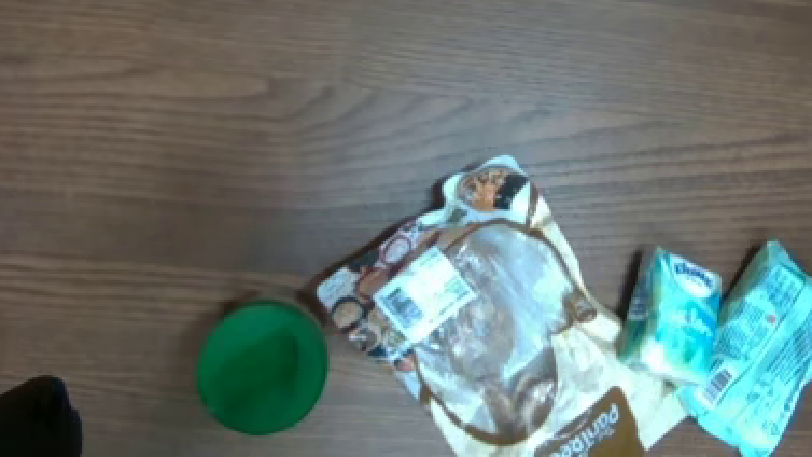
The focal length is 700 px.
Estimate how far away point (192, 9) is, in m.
0.45
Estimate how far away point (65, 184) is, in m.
0.43
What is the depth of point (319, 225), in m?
0.45
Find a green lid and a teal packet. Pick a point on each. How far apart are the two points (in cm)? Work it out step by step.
Green lid: at (266, 363), depth ≈ 35.7 cm
Teal packet: at (787, 320), depth ≈ 45.5 cm
Gap in the image plane ≈ 31.7 cm
Depth gap = 45.5 - 35.7 = 9.8 cm
Distance = sqrt(gap in the image plane^2 + depth gap^2) = sqrt(31.7^2 + 9.8^2) = 33.2 cm
